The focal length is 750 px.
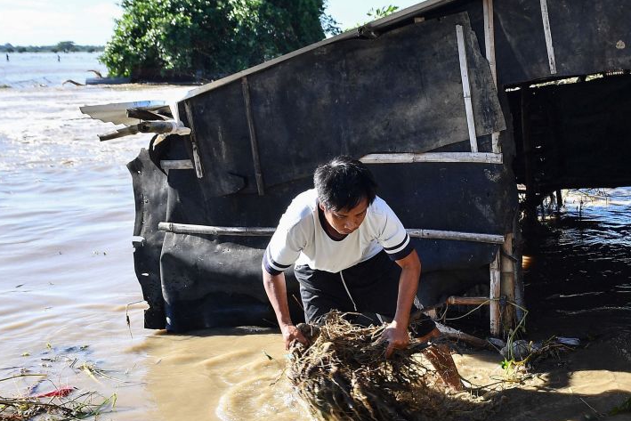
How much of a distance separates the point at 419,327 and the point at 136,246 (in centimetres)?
331

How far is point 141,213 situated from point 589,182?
16.7 feet

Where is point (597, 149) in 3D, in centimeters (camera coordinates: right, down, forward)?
(317, -69, 868)

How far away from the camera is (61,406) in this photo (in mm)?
5310

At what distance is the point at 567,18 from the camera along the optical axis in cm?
515

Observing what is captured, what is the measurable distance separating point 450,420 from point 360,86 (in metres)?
2.52

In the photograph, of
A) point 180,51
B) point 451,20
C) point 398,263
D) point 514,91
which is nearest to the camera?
point 398,263

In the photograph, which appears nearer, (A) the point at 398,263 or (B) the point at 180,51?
(A) the point at 398,263

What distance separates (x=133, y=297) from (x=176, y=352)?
1.86m

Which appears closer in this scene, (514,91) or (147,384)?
(147,384)

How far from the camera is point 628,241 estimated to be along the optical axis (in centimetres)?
867

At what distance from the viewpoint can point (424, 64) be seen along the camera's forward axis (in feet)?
18.0

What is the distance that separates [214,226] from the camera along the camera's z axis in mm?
6521

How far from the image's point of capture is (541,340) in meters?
5.74

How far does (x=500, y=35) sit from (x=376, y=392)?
8.79ft

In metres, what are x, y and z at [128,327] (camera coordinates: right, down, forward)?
(-1.83, 1.14, 7.23)

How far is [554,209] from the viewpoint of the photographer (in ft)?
33.4

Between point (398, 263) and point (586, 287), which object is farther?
point (586, 287)

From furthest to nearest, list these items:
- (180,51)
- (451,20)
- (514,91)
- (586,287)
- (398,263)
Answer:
1. (180,51)
2. (514,91)
3. (586,287)
4. (451,20)
5. (398,263)

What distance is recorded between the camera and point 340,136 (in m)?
5.83

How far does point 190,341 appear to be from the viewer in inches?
263

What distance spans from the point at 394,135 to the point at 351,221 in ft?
6.47

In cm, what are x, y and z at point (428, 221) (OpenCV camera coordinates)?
(84, 8, 565)
